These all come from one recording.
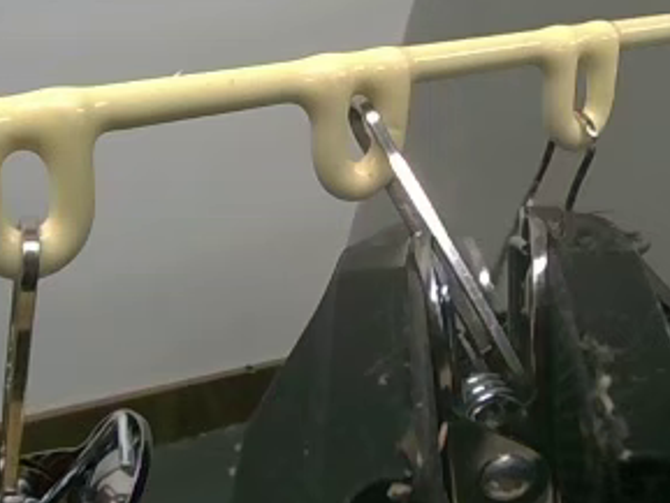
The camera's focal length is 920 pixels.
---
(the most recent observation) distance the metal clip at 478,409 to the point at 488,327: 0.8 centimetres
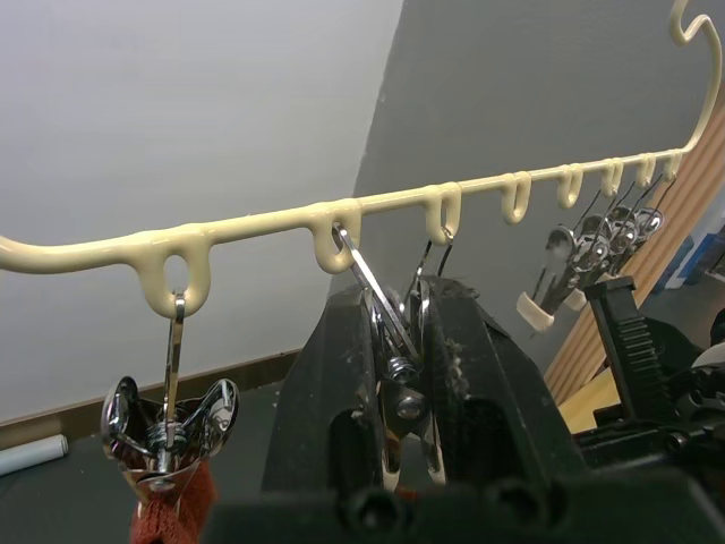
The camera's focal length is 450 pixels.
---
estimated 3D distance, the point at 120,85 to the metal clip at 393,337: 73.0 centimetres
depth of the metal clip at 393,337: 9.2 centimetres
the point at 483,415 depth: 6.5 centimetres
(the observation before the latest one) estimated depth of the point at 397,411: 7.1 centimetres
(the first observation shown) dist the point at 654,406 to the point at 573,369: 0.7 centimetres
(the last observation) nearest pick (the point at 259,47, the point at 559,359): the point at 559,359
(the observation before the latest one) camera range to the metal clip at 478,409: 9.0 centimetres
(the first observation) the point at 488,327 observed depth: 9.0 centimetres
